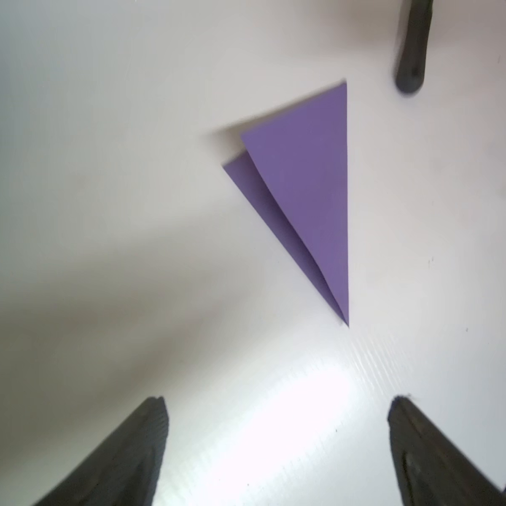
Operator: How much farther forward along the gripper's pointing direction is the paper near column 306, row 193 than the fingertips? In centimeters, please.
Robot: about 15.2cm
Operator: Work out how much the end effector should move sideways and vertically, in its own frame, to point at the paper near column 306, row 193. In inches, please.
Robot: 0.9in to the right, then 1.0in up
